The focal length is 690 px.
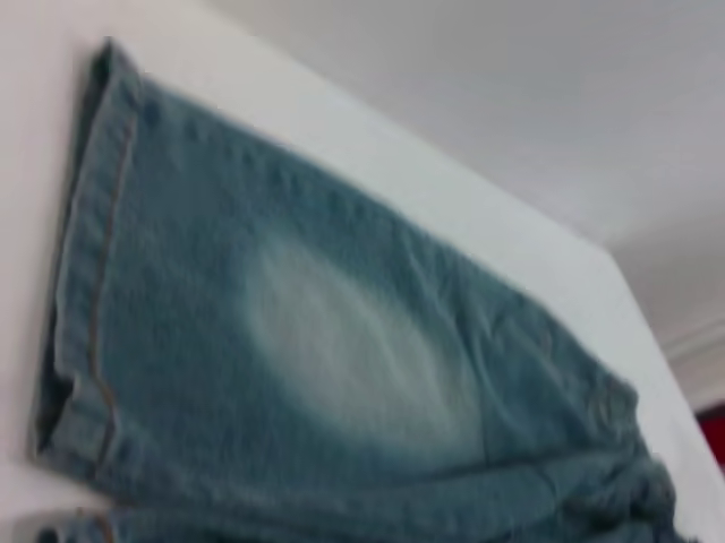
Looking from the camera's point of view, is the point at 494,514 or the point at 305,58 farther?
the point at 305,58

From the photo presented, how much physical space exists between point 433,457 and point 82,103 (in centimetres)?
22.2

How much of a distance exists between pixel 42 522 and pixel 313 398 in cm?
12.5

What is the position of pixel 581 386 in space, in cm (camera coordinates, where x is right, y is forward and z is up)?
(16.4, 50.1, -8.1)

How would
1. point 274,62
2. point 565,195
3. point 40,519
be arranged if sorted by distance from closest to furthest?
point 40,519 → point 274,62 → point 565,195

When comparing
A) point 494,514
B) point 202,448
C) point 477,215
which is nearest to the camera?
point 202,448

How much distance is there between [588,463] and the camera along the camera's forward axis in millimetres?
405

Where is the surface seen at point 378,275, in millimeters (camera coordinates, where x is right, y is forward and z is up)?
(14, 384, 0)

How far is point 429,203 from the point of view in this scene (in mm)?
506

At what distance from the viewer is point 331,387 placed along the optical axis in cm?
30.4

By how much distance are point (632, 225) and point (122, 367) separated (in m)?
0.738

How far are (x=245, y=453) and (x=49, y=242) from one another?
99mm

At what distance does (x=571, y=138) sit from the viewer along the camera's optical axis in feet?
2.067

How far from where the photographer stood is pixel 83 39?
29.8 cm

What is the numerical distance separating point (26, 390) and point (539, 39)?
0.406 m

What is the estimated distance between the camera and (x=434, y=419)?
35.1 centimetres

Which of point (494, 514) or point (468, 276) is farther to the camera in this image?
point (468, 276)

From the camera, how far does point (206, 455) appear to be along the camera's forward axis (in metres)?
0.235

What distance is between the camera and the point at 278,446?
262 millimetres

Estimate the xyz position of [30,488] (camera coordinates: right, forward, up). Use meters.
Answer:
(-0.087, 0.188, -0.058)

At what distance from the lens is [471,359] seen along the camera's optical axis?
415 mm

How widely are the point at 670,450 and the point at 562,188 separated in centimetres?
27.0
